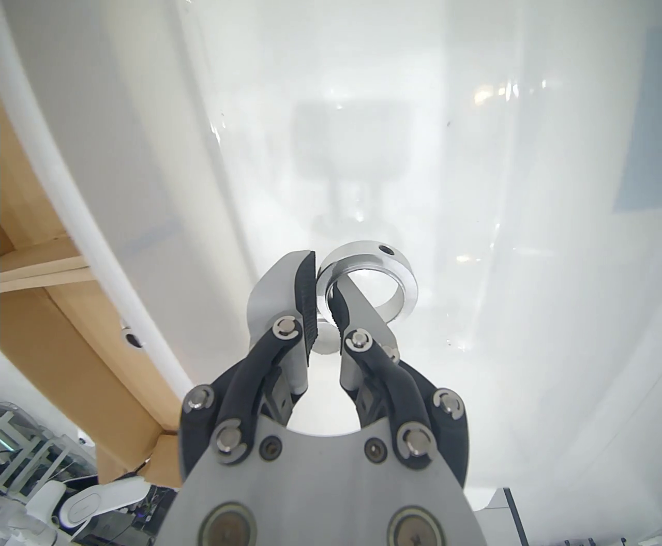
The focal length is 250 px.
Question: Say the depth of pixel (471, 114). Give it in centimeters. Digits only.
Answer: 12.9

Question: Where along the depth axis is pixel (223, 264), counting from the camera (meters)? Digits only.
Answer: 0.201

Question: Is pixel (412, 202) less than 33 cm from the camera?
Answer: yes

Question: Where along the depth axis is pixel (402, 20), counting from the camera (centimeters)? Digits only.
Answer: 11.3

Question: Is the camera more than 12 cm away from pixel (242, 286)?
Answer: yes

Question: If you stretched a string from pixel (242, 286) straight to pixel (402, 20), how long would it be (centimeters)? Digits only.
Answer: 19.7

